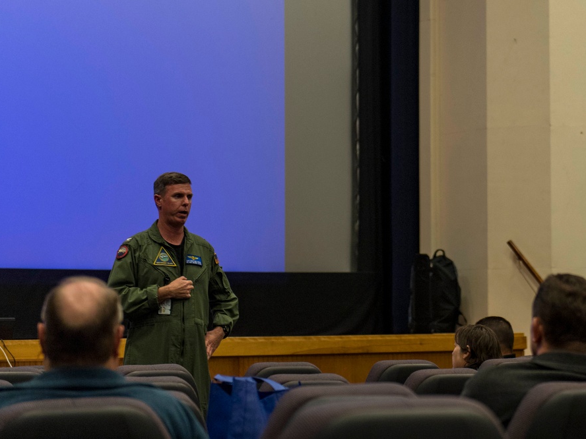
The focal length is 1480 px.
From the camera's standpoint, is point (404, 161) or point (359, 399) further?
point (404, 161)

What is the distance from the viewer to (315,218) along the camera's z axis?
11444 mm

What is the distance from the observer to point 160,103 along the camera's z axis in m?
10.6

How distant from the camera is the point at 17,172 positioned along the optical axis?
9927mm

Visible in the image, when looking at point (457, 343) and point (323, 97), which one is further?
point (323, 97)

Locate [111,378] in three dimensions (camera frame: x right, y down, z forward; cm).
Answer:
(-33, 29, 266)

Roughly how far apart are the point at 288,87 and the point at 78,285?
8.66 m

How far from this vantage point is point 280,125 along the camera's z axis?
11.2 metres

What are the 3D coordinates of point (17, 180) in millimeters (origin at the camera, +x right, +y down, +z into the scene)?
(-1851, -259, 9920)

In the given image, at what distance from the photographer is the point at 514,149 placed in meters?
10.9

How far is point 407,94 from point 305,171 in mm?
1053

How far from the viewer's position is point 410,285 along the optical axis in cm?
1128

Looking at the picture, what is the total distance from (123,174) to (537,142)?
9.97ft

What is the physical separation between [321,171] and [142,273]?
16.8 ft

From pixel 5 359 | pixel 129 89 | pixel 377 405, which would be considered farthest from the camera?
pixel 129 89

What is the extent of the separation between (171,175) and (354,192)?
5217 millimetres

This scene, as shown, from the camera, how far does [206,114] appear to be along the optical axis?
10803mm

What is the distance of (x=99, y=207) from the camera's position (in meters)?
10.2

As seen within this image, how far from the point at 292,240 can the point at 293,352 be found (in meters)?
2.29

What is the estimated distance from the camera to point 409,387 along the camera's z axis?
12.1ft

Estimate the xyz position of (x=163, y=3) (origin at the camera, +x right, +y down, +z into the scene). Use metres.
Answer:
(-0.93, -1.56, 10.67)

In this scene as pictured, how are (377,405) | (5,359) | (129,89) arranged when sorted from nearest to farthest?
1. (377,405)
2. (5,359)
3. (129,89)

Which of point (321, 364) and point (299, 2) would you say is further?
point (299, 2)
